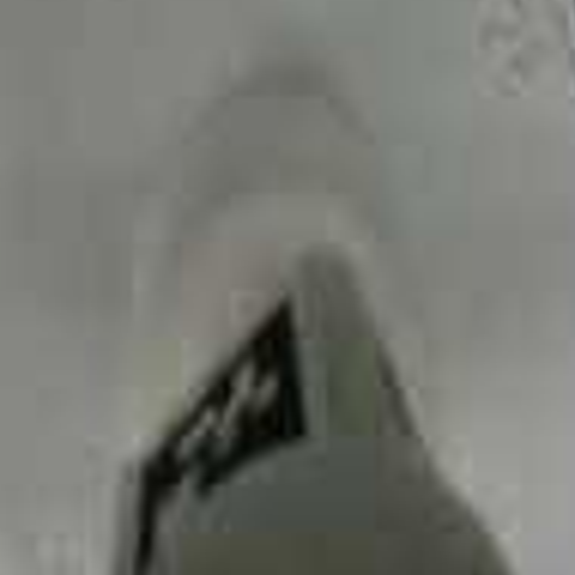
depth from camera for point 39,51 Answer: 14.2 cm
I want to know how far point 172,15 is from the camera. Answer: 14.2 cm
I'd like the distance from the camera to point 226,172. Answer: 14.2 cm
the camera and point 426,118 less than 30 cm apart? Answer yes or no. Answer: yes
